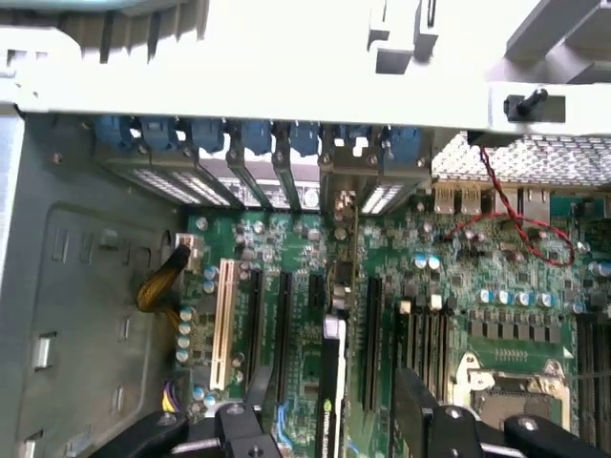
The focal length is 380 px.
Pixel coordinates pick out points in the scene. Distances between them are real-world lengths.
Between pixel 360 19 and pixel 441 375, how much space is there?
11.09 inches

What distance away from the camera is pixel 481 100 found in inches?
4.79

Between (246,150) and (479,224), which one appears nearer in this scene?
(246,150)

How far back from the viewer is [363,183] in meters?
0.18

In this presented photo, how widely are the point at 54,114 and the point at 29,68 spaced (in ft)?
0.06

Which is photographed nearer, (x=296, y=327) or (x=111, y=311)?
(x=111, y=311)

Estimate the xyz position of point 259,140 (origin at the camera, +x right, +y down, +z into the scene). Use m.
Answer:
(-0.019, -0.038, 0.154)

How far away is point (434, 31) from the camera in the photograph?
0.896 feet

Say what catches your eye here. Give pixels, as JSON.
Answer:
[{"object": "gpu", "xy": [337, 367]}]

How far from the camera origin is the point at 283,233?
0.894 ft

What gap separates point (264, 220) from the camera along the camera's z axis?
274 millimetres

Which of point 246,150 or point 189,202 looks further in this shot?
point 189,202

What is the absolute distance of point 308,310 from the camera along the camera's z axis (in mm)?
265

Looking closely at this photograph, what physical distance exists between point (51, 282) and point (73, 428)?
0.235ft

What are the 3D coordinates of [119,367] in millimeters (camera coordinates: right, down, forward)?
(-102, 74, 206)

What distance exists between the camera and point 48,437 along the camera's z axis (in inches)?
6.01

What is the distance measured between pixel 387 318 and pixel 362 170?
0.449 ft

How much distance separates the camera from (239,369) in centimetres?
26.0
